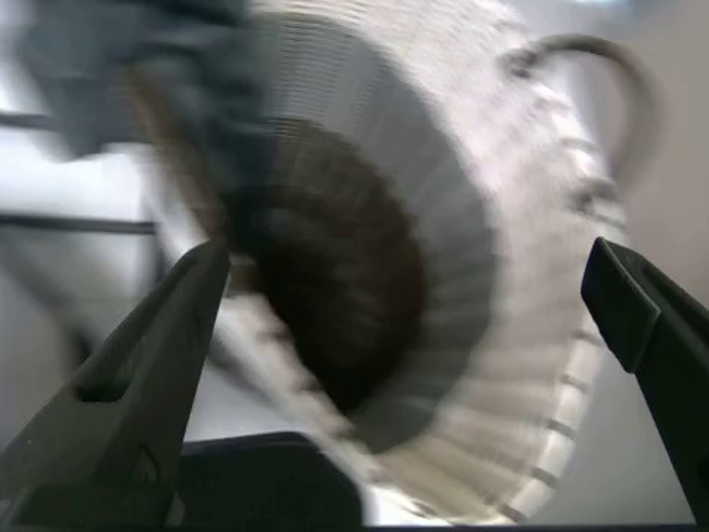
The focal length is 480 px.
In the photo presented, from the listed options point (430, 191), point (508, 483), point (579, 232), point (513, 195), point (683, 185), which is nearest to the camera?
point (508, 483)

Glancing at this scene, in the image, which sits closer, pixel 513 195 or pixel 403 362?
pixel 513 195

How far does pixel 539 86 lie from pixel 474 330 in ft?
0.815

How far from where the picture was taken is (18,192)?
0.656m

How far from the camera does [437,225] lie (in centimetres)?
60.5

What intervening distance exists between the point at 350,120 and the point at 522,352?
0.375 metres

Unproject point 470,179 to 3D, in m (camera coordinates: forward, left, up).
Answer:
(0.524, -0.128, 0.096)

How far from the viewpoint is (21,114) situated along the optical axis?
680mm

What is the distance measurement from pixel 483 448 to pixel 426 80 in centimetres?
37.2

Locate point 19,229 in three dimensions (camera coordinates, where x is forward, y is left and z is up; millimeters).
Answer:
(645, 445, 48)

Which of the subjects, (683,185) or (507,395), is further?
(683,185)

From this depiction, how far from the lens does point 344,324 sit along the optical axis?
706 mm

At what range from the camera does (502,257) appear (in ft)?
1.632

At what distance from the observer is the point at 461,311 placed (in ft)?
1.813

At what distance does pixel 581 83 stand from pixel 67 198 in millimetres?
1066

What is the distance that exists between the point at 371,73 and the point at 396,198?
16.9 cm

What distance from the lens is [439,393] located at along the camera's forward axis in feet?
1.590

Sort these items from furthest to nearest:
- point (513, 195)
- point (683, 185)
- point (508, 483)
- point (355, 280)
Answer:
point (683, 185) > point (355, 280) > point (513, 195) > point (508, 483)

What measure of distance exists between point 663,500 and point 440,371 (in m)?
0.669

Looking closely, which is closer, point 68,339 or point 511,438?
point 511,438

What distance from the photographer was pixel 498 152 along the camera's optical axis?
0.468 meters

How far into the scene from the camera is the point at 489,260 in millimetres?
518

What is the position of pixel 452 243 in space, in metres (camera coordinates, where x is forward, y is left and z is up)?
(0.587, -0.122, 0.029)
